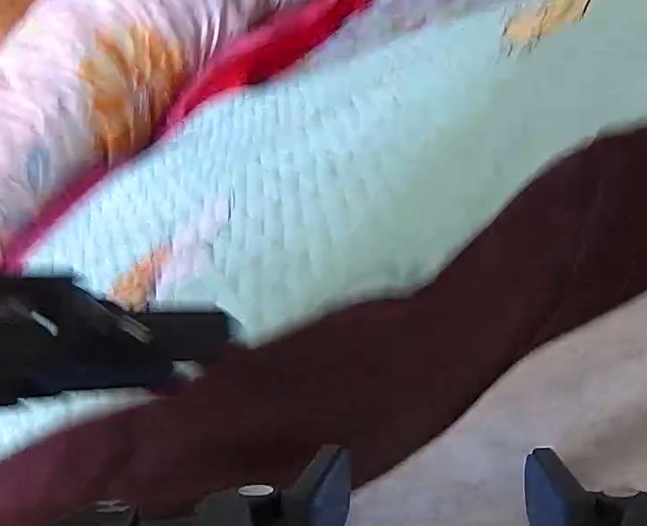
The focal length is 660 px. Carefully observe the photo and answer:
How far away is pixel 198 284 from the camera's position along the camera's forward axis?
0.427m

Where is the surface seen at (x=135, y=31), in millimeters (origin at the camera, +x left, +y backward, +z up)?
(260, -832, 307)

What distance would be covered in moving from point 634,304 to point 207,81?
826 mm

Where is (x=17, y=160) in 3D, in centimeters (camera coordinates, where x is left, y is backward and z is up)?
(36.8, -72.7, 12.4)

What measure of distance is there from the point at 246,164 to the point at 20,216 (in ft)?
1.104

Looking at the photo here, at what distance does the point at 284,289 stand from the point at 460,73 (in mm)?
237

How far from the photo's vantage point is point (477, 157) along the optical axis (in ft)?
1.132

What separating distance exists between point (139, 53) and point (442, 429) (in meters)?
0.780

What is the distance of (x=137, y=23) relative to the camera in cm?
83.3

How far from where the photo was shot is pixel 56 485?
0.320 meters

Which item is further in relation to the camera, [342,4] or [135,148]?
[342,4]

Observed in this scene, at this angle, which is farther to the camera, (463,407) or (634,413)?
(463,407)

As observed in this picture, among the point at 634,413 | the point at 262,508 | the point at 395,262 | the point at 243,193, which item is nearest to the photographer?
the point at 262,508

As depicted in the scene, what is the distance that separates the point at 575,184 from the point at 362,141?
0.870ft

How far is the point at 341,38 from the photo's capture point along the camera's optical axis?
93.1 cm

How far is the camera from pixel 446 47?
1.820 feet

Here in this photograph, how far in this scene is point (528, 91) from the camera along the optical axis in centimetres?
37.9

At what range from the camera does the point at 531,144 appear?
12.63 inches

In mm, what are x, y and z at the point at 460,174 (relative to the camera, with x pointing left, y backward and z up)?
(-70, -338, 46)

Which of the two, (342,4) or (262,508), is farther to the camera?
(342,4)

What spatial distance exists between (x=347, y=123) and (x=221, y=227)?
0.429ft

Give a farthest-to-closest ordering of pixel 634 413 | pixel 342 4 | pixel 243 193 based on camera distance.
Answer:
pixel 342 4
pixel 243 193
pixel 634 413

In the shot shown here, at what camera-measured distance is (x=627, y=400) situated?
15.5 cm
